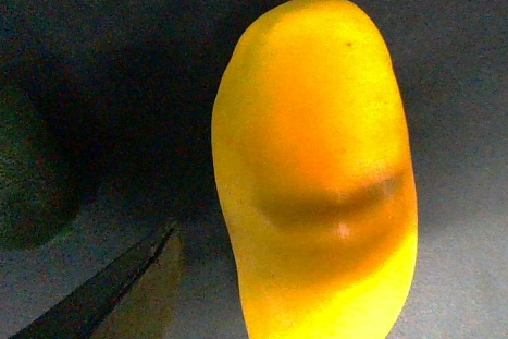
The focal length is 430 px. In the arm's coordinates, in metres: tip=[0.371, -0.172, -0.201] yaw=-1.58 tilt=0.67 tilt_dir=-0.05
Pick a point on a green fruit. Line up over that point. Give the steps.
Green fruit: pixel (4, 161)
Where the gripper would land: (344, 226)
Error right in the image: about -0.094 m
Error up in the image: about 0.015 m
Image right, in the arm's axes = (cos(yaw), sin(yaw)) = (cos(-1.58), sin(-1.58)) = (-0.009, -1.000)
Image up, in the arm's axes = (-sin(yaw), cos(yaw)) = (1.000, -0.009)
Move = error right * image right + error up * image up = -0.094 * (-0.009, -1.000) + 0.015 * (1.000, -0.009) = (0.016, 0.094) m
Target = tip + move = (0.371, -0.172) + (0.016, 0.094) = (0.387, -0.078) m
Length of the move = sqrt(0.016^2 + 0.094^2) = 0.095 m
Lined up before the move (within 0.02 m)? 0.095 >= 0.02, so no
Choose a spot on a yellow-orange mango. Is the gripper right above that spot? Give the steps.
Yellow-orange mango: pixel (314, 194)
Where the gripper would land: (344, 226)
Error right in the image: about -0.008 m
Error up in the image: about 0.008 m
Image right, in the arm's axes = (cos(yaw), sin(yaw)) = (cos(-1.58), sin(-1.58)) = (-0.009, -1.000)
Image up, in the arm's axes = (-sin(yaw), cos(yaw)) = (1.000, -0.009)
Move = error right * image right + error up * image up = -0.008 * (-0.009, -1.000) + 0.008 * (1.000, -0.009) = (0.008, 0.008) m
Target = tip + move = (0.371, -0.172) + (0.008, 0.008) = (0.379, -0.164) m
Length of the move = sqrt(0.008^2 + 0.008^2) = 0.011 m
Lined up (within 0.02 m)? 0.011 < 0.02, so yes
